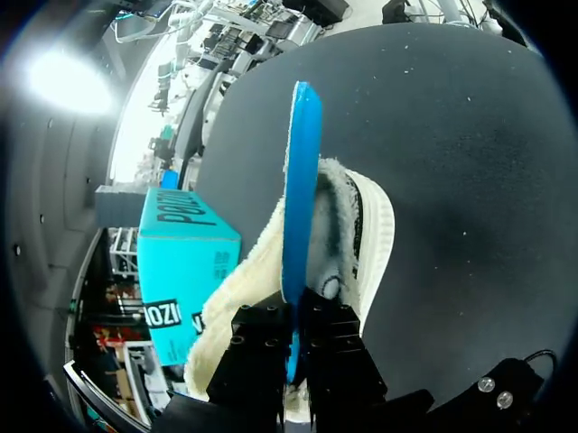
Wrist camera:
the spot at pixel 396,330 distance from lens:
114 mm
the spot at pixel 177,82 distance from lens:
2728 mm
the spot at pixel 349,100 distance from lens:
158 mm
